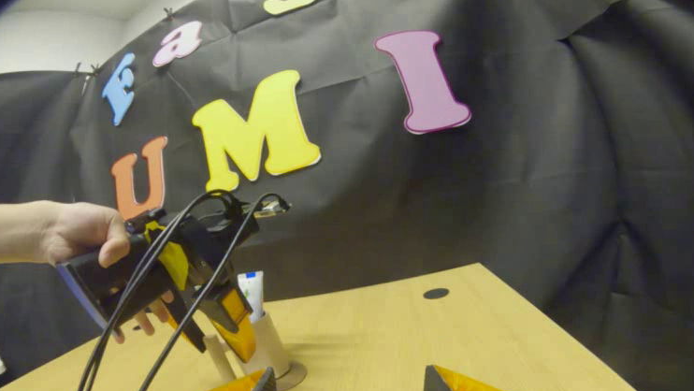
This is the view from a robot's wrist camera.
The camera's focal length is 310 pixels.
**Question:** depth of pixel [243, 253] relative to pixel [409, 108], how much more
**Answer:** 10 cm.

**Question:** Work out whether pixel [206, 144] or pixel [479, 51] is the more distant one.
**Answer:** Pixel [206, 144].

**Question:** What's the as-the-crow-flies distance from pixel [329, 209] to pixel [409, 108]?
**Answer:** 31 cm.

**Question:** Tell me the distance from the viewpoint to pixel [514, 170].
**Answer:** 59 cm.

**Question:** What's the distance from my viewpoint to pixel [329, 209]?
**Answer:** 69 cm.

